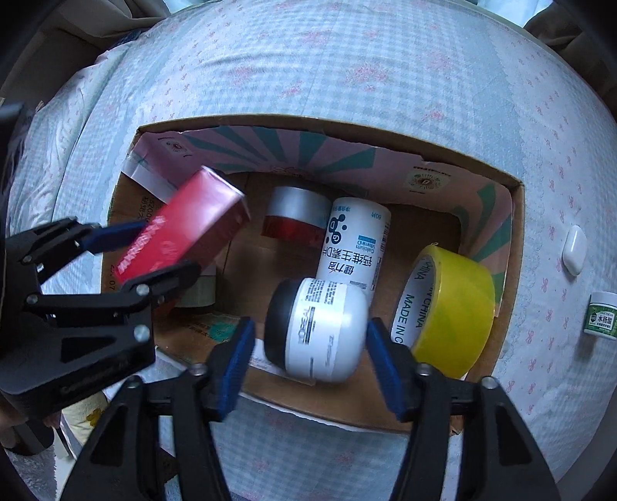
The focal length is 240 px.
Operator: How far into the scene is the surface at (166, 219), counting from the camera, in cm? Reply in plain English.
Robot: The surface at (166, 219) lies at roughly 13.1cm from the camera.
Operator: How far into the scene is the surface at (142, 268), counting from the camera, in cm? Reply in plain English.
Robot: The surface at (142, 268) lies at roughly 12.4cm from the camera.
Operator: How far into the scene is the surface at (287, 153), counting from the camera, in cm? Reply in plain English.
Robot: The surface at (287, 153) lies at roughly 16.7cm from the camera.
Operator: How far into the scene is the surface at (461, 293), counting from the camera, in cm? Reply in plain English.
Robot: The surface at (461, 293) lies at roughly 11.0cm from the camera.
